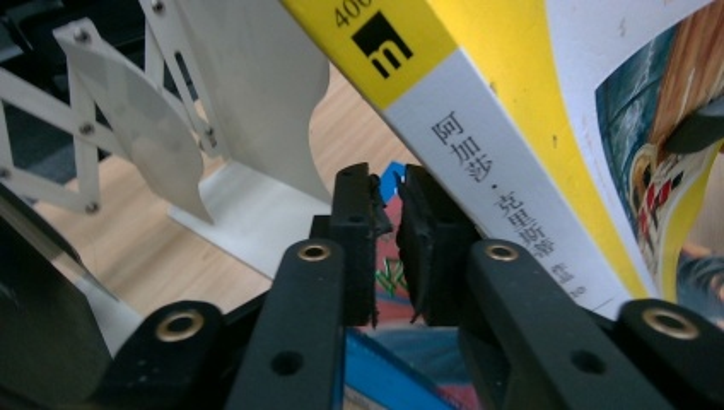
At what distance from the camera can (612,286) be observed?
0.106 meters

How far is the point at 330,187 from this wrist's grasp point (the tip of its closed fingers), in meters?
0.236

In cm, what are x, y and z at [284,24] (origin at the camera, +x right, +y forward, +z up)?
(-4.7, 22.3, 10.9)

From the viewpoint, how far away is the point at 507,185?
8.9 centimetres

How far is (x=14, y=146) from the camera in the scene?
1.459 m

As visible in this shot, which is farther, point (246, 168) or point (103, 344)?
point (246, 168)

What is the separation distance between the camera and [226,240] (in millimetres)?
302

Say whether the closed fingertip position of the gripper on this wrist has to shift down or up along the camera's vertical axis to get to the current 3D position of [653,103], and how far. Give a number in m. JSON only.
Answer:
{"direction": "up", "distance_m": 0.035}

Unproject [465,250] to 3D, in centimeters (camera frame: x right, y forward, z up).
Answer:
(2.4, 8.7, -1.0)

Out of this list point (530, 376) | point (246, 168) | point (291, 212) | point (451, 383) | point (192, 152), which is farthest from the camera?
point (246, 168)

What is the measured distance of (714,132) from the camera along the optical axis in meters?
0.128

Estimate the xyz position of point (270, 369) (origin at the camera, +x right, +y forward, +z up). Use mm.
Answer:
(-12, 49, -22)

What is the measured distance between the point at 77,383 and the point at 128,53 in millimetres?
1326

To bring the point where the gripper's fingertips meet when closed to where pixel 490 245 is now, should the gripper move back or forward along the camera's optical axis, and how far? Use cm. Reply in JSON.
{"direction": "back", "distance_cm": 3.2}

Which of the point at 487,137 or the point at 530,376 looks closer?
the point at 530,376

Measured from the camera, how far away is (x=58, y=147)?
1.450 meters

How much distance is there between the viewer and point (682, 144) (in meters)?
0.133

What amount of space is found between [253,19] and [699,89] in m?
0.227

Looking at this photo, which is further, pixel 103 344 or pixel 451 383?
pixel 103 344

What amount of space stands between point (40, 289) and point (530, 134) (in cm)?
23.3

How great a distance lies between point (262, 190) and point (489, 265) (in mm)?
293

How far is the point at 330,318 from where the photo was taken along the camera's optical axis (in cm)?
5.8

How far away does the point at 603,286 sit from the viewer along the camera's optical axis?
105 millimetres

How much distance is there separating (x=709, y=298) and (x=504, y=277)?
0.727 ft

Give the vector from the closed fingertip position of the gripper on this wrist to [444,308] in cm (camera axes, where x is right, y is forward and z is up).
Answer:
(1.1, -1.9, -2.4)

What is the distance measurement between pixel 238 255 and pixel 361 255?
0.755ft

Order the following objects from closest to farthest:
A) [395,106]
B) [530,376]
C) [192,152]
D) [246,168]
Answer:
[530,376] < [395,106] < [192,152] < [246,168]
